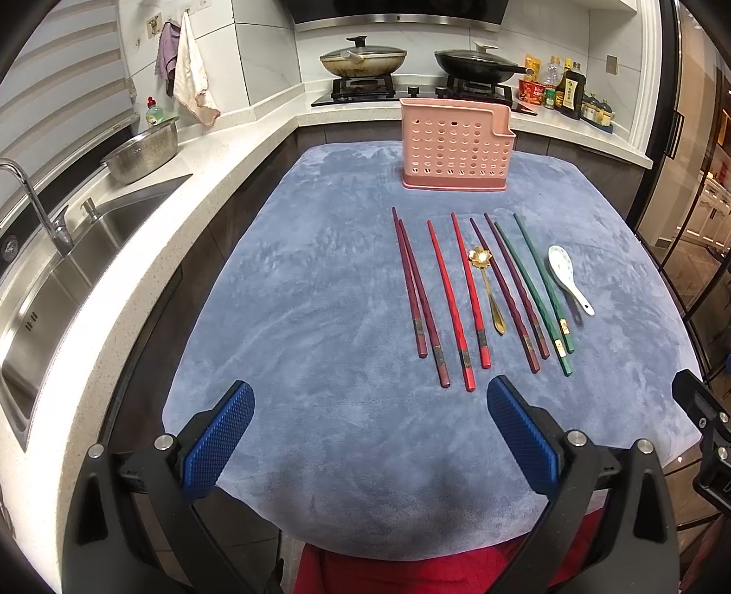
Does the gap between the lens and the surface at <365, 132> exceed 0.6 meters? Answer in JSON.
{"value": true}
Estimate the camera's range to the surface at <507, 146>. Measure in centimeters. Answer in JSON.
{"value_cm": 37}
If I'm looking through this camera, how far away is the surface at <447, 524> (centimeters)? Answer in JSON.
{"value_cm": 16}
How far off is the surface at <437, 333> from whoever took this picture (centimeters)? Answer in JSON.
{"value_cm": 27}
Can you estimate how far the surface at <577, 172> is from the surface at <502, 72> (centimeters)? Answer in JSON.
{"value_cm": 51}
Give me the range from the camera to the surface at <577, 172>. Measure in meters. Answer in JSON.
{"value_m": 0.50}
